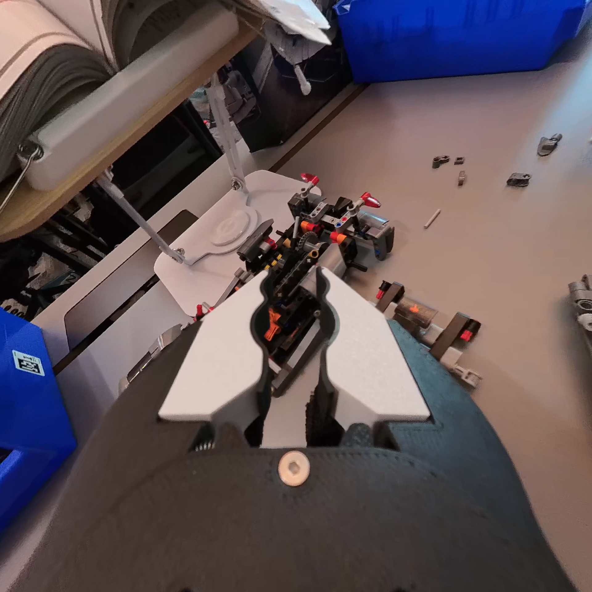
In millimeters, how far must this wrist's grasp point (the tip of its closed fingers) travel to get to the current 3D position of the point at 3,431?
267

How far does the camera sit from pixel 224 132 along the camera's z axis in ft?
0.95

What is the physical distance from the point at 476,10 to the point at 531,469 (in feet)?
1.46

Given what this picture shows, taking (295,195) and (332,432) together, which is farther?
(295,195)

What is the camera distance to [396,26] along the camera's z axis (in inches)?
13.19

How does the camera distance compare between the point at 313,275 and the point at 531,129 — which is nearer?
the point at 313,275

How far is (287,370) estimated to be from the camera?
0.20 meters

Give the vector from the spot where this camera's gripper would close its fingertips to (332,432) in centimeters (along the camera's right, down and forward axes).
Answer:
(2.5, 11.0, 2.1)

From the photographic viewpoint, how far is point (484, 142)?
26.3 cm

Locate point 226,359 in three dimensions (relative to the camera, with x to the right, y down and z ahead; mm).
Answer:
(-22, 20, 78)

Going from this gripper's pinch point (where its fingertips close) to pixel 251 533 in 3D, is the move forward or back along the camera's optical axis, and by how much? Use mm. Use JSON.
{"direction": "back", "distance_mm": 110}

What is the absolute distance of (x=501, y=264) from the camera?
0.19 m

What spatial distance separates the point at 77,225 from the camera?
1517mm

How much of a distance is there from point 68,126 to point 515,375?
318 mm

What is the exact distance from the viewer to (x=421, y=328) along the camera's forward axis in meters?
0.18

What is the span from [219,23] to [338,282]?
0.24 metres

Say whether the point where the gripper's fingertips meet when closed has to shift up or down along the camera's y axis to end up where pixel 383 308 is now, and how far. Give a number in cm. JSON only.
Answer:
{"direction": "down", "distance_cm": 2.5}

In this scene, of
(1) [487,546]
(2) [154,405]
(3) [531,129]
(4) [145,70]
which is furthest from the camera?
(3) [531,129]

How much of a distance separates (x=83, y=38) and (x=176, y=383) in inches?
9.07

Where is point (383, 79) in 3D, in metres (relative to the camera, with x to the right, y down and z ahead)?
(0.143, -0.352, 0.403)

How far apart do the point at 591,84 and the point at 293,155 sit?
33.4 cm

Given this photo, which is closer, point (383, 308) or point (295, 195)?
point (383, 308)

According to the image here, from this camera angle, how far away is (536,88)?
0.28 m

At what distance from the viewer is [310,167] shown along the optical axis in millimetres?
358

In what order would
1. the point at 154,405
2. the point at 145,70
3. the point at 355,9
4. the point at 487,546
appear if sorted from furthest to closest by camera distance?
the point at 355,9 → the point at 145,70 → the point at 154,405 → the point at 487,546

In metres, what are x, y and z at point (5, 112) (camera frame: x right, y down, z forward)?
(-0.151, -0.095, 0.129)

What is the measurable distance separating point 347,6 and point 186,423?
56.2cm
